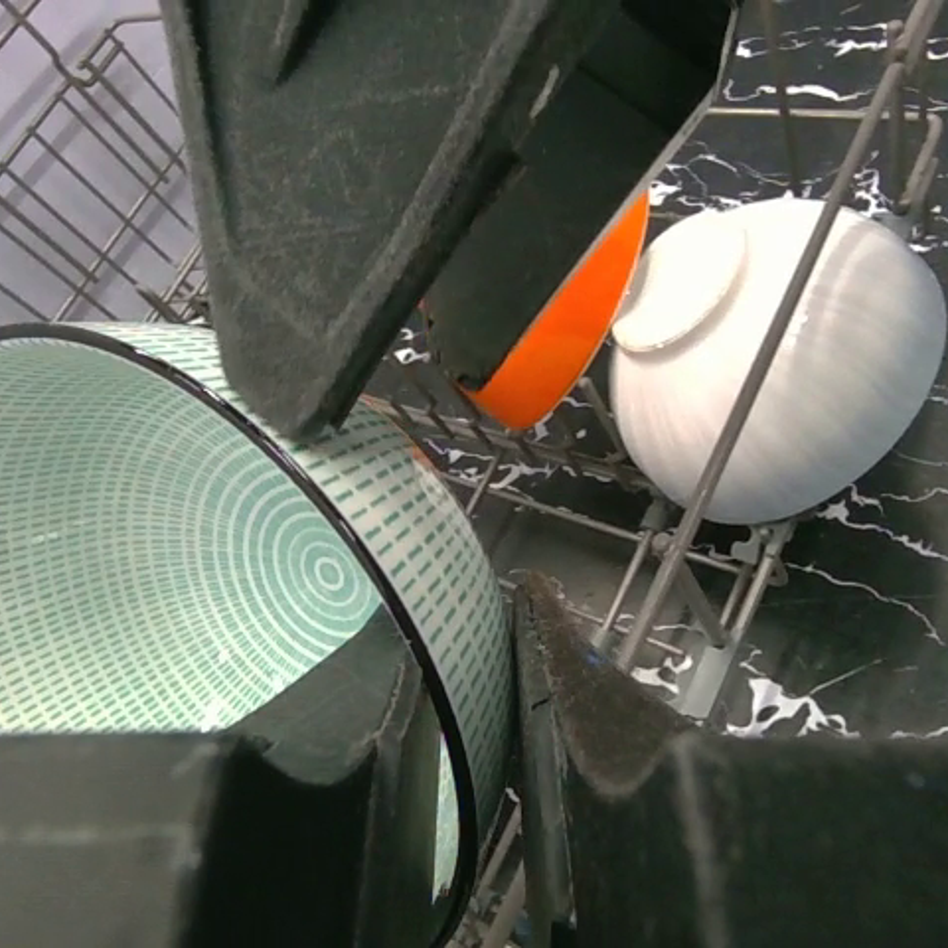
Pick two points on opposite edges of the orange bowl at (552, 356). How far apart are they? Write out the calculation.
Real size ~ 8.4 cm
Edge pixels: (492, 417), (641, 251)
Size in the image = sqrt((641 - 492)**2 + (417 - 251)**2) = 223 px
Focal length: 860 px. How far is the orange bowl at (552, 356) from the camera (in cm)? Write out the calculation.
Depth = focal length * real size / size in the image = 860 * 8.4 / 223 = 32.4 cm
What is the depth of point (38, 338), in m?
0.116
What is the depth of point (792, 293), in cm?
23.6
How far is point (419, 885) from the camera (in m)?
0.092
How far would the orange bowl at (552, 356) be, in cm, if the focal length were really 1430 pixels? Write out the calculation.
Depth = focal length * real size / size in the image = 1430 * 8.4 / 223 = 53.9 cm
